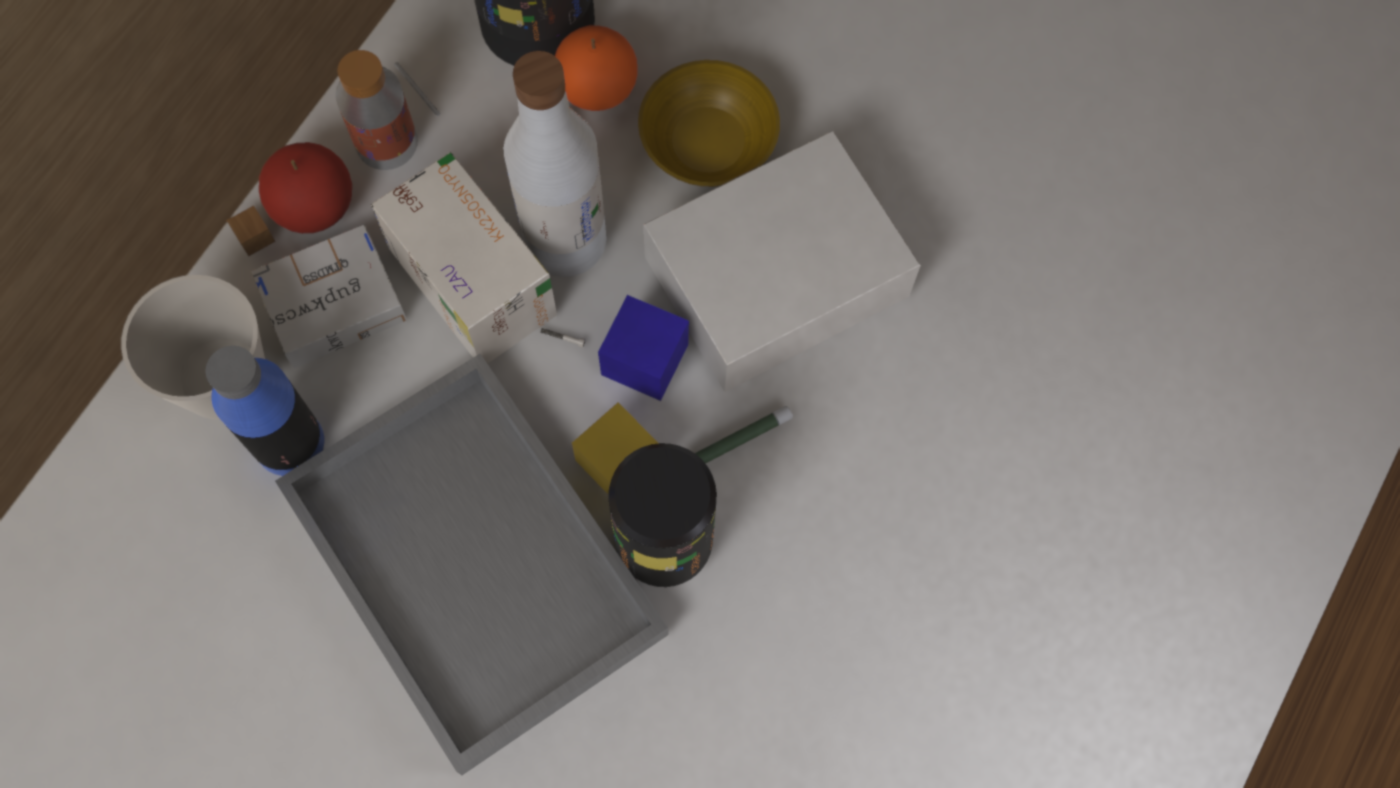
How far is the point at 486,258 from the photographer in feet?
3.428

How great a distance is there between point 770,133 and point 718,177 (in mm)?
49

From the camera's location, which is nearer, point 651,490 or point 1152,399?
point 651,490

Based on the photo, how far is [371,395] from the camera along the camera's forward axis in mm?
1092

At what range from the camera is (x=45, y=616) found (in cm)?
103.9

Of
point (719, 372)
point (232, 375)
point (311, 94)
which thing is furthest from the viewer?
point (311, 94)

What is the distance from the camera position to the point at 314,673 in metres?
1.029

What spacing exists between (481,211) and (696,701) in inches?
14.10

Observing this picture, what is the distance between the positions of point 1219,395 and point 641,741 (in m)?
0.470

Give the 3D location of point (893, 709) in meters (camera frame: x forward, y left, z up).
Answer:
(1.026, -0.127, -0.207)

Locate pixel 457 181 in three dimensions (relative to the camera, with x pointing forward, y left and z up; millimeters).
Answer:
(1063, 165, 145)

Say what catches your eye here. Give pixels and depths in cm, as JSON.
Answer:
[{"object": "can", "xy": [663, 513], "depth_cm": 94.1}]

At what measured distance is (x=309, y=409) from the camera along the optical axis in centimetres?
104.8

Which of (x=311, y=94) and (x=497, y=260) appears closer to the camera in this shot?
(x=497, y=260)

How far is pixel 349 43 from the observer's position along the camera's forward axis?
182.3cm

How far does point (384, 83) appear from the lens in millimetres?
1072

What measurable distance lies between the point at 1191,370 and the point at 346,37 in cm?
110.7

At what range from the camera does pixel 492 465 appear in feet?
3.522
